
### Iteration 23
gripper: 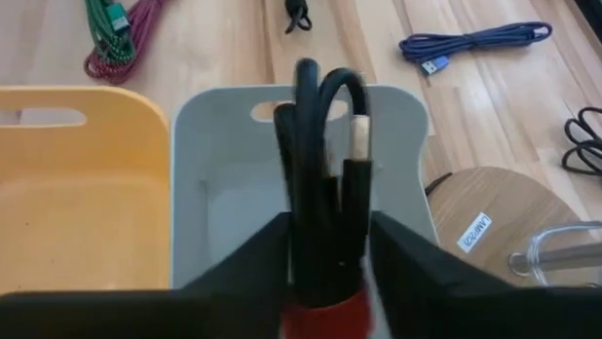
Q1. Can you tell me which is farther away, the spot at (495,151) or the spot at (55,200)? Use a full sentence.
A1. Of the spot at (495,151) and the spot at (55,200), the more distant from the viewpoint is the spot at (495,151).

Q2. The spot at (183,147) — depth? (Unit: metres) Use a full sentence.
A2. The distance between the camera and the spot at (183,147) comes out to 0.163 m.

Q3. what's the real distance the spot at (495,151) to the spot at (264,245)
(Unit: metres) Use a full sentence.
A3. The distance of the spot at (495,151) from the spot at (264,245) is about 0.275 m.

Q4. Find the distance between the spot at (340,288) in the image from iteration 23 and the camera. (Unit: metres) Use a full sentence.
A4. The camera sees the spot at (340,288) in the image from iteration 23 at a depth of 0.095 m.

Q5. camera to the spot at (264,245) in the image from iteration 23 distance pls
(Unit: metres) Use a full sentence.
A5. Measured from the camera, the spot at (264,245) in the image from iteration 23 is 0.075 m away.


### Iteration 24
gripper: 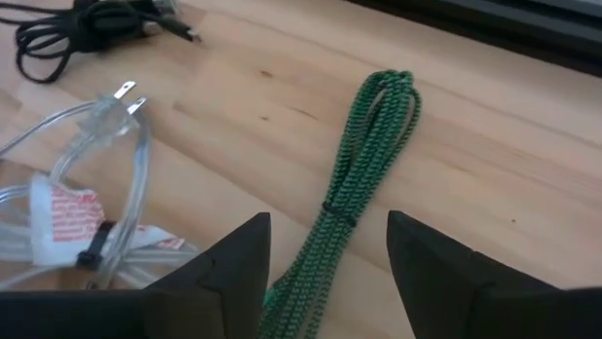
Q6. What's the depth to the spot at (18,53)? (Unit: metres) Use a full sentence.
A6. Relative to the camera, the spot at (18,53) sits at a depth of 0.224 m.

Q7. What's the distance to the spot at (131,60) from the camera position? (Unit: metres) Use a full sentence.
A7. The depth of the spot at (131,60) is 0.220 m.

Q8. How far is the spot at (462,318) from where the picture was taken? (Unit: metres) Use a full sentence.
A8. The camera is separated from the spot at (462,318) by 0.065 m.

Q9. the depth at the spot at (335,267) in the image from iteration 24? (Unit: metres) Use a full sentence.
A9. From where the picture was taken, the spot at (335,267) in the image from iteration 24 is about 0.150 m away.

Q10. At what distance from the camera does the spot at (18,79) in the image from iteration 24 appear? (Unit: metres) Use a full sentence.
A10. The z-distance from the camera to the spot at (18,79) in the image from iteration 24 is 0.233 m.

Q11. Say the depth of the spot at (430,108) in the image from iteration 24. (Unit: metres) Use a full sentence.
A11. Relative to the camera, the spot at (430,108) in the image from iteration 24 sits at a depth of 0.175 m.

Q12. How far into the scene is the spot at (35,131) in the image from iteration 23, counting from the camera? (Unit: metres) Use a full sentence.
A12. Relative to the camera, the spot at (35,131) in the image from iteration 23 sits at a depth of 0.172 m.

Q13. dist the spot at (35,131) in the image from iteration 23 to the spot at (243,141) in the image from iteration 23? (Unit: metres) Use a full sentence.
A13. The distance separating the spot at (35,131) in the image from iteration 23 and the spot at (243,141) in the image from iteration 23 is roughly 0.114 m.

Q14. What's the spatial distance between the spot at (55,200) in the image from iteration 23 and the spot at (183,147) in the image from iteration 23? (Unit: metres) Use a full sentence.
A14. From the spot at (55,200) in the image from iteration 23 to the spot at (183,147) in the image from iteration 23 it is 0.111 m.

